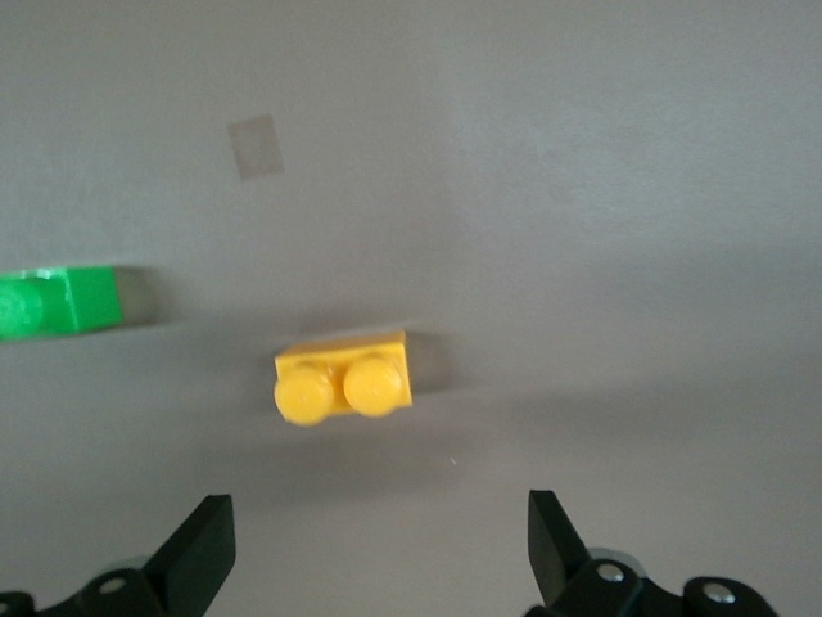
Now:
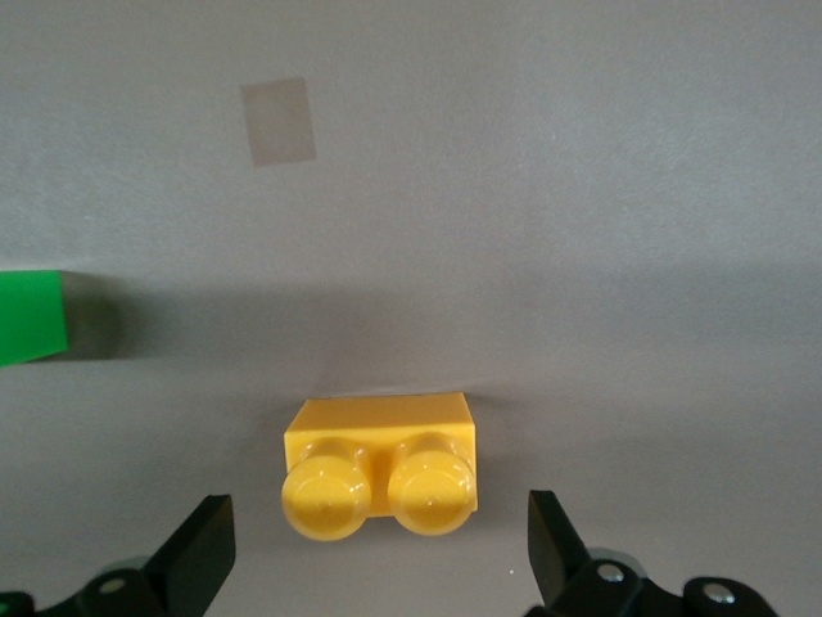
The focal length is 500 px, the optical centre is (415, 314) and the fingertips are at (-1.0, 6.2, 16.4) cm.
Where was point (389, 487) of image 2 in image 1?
[345, 385]
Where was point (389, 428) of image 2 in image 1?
[345, 351]
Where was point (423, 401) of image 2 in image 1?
[374, 337]
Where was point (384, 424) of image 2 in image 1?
[342, 348]
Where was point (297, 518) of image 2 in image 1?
[285, 409]
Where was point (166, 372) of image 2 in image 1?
[192, 330]
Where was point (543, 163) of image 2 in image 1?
[446, 160]
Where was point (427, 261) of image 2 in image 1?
[369, 237]
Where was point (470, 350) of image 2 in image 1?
[406, 299]
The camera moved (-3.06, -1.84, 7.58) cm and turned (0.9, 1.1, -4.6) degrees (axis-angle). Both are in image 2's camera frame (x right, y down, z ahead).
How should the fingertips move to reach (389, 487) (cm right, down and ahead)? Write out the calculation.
Match in image 1: (345, 385)
Lens distortion: small
With the camera's turn undone = (345, 385) rotated by (-0.9, -1.1, 4.6) degrees = (329, 387)
Disparity in y = 387 - 487 = -100 px
Pixels from centre = 387 - 314 = 73 px
Depth = (focal length * move down - pixels from centre * move ahead) / disparity = (500 * (-1.84) - 73 * 7.58) / (-100) = (-920 - 553.34) / (-100) = -1473.34 / (-100) = 14.7 cm
Right of the camera = (x - centre x) * depth / focal length = (389 - 415) * 14.7 / 500 = -0.8 cm
Down from the camera = (y - centre y) * depth / focal length = (487 - 314) * 14.7 / 500 = 5.1 cm
From the fingertips = (right, down, depth) - fingertips = (-0.8, 5.1, 14.7) - (-1.0, 6.2, 16.4) = (0.2, -1.1, -1.7) cm
Between the fingers? maybe
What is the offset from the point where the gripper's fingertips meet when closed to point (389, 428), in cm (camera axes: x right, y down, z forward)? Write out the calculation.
Match in image 1: (345, 351)
Lens distortion: small
With the camera's turn undone = (345, 351) rotated by (-0.9, -1.1, 4.6) degrees = (332, 353)
Disparity in y = 353 - 428 = -75 px
Pixels from centre = 353 - 314 = 39 px
Depth = (focal length * move down - pixels from centre * move ahead) / disparity = (500 * (-1.84) - 39 * 7.58) / (-75) = (-920 - 295.62) / (-75) = -1215.62 / (-75) = 16.2 cm
Right of the camera = (x - centre x) * depth / focal length = (389 - 415) * 16.2 / 500 = -0.8 cm
Down from the camera = (y - centre y) * depth / focal length = (428 - 314) * 16.2 / 500 = 3.7 cm
From the fingertips = (right, down, depth) - fingertips = (-0.8, 3.7, 16.2) - (-1.0, 6.2, 16.4) = (0.2, -2.5, -0.2) cm
Between the fingers? no
